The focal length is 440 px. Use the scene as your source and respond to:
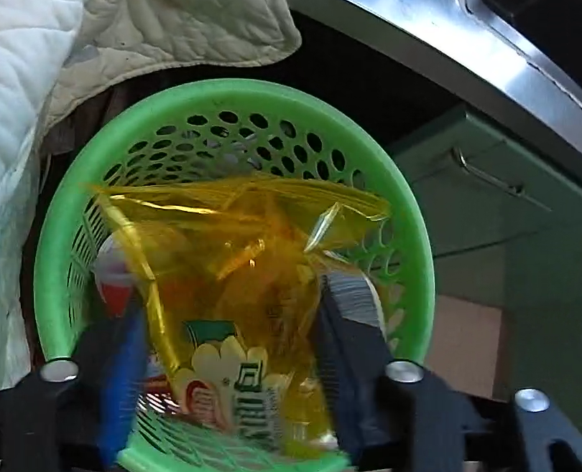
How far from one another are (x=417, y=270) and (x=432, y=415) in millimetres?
262

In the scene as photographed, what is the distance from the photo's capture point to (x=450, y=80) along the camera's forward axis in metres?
0.320

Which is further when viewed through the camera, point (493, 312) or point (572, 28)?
point (493, 312)

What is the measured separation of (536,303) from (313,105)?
1.121 meters

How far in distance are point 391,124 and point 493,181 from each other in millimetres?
141

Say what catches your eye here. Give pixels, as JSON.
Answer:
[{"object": "yellow plastic bag", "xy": [236, 257]}]

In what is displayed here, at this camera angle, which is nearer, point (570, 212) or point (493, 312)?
point (570, 212)

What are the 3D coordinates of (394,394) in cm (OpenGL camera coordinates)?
(2.0, -3.0, -7.9)

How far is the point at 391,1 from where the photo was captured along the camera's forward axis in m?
0.277

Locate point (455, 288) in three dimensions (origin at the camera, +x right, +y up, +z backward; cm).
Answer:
(41.3, -13.9, -105.2)

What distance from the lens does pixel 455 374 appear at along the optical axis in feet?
3.958

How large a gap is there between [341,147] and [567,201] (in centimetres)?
36.5

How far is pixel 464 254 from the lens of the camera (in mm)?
764

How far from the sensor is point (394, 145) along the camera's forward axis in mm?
458

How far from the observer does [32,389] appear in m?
0.069

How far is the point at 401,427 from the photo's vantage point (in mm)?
74

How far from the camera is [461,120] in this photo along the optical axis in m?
0.371
